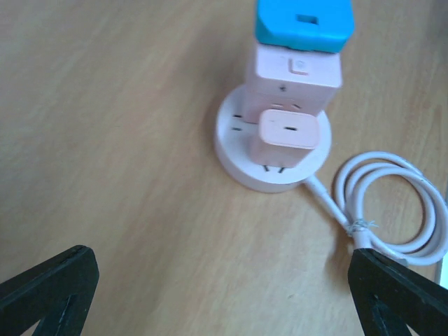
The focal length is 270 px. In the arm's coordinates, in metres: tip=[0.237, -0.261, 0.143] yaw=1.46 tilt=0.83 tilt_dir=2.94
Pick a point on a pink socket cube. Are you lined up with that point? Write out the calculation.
Pink socket cube: at (288, 80)
Going straight down, the gripper lands at: (207, 267)
Offset right in the image: about 0.046 m
Offset up in the image: about 0.115 m
Image right, in the arm's axes = (cos(yaw), sin(yaw)) = (cos(1.46), sin(1.46)) = (0.111, 0.994)
Image up, in the arm's axes = (-sin(yaw), cos(yaw)) = (-0.994, 0.111)
Move = offset right * image right + offset up * image up = 0.046 * (0.111, 0.994) + 0.115 * (-0.994, 0.111) = (-0.109, 0.058) m
Target = tip + move = (0.237, -0.261) + (-0.109, 0.058) = (0.128, -0.203) m
Length of the move = sqrt((-0.109)^2 + 0.058^2) = 0.123 m
Lined up (within 0.02 m)? 0.123 >= 0.02, so no
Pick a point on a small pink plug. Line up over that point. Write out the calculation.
Small pink plug: at (288, 134)
Going straight down, the gripper lands at: (207, 267)
Offset right in the image: about 0.049 m
Offset up in the image: about 0.085 m
Image right, in the arm's axes = (cos(yaw), sin(yaw)) = (cos(1.46), sin(1.46)) = (0.111, 0.994)
Image up, in the arm's axes = (-sin(yaw), cos(yaw)) = (-0.994, 0.111)
Move = offset right * image right + offset up * image up = 0.049 * (0.111, 0.994) + 0.085 * (-0.994, 0.111) = (-0.079, 0.058) m
Target = tip + move = (0.237, -0.261) + (-0.079, 0.058) = (0.158, -0.203) m
Length of the move = sqrt((-0.079)^2 + 0.058^2) = 0.098 m
Lined up to begin with (within 0.02 m)? 0.098 >= 0.02, so no
